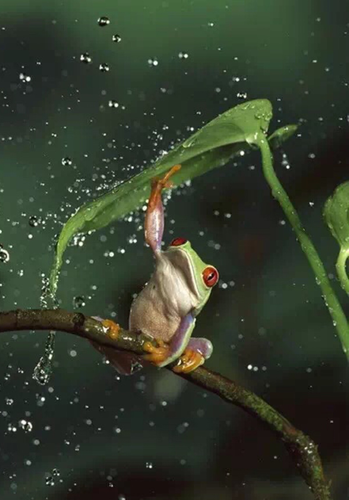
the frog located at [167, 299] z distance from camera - 31.6 centimeters
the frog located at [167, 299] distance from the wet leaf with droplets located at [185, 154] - 4.7 centimeters
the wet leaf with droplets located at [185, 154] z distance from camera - 33.9 centimeters
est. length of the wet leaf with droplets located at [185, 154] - 8.1 centimeters
